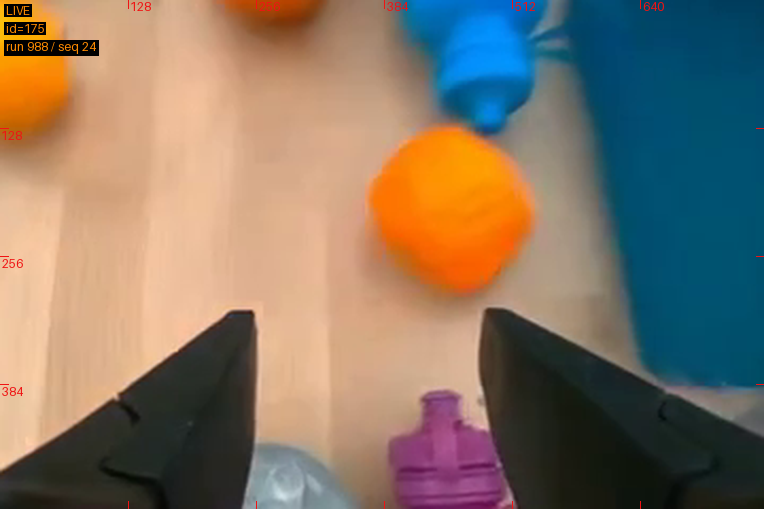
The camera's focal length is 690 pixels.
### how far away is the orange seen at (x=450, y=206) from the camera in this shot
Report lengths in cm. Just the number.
28.8

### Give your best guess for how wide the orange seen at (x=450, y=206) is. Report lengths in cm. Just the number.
7.0

